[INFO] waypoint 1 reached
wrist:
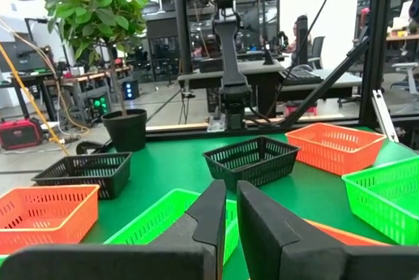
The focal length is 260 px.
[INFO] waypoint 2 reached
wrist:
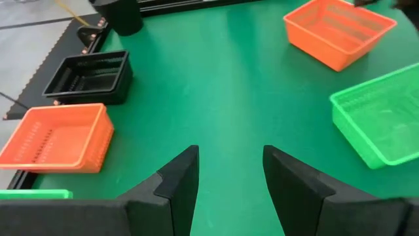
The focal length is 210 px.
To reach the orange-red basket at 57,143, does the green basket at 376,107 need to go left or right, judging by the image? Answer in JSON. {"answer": "left"}
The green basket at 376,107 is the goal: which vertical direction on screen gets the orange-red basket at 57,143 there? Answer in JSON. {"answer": "up"}
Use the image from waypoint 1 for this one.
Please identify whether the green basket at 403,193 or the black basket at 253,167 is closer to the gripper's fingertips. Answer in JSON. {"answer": "black basket"}
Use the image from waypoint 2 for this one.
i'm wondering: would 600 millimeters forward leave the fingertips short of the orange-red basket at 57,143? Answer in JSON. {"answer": false}
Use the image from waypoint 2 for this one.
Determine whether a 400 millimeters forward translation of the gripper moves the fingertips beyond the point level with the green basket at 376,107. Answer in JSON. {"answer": true}
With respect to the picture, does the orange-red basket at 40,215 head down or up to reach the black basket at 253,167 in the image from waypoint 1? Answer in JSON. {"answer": "up"}
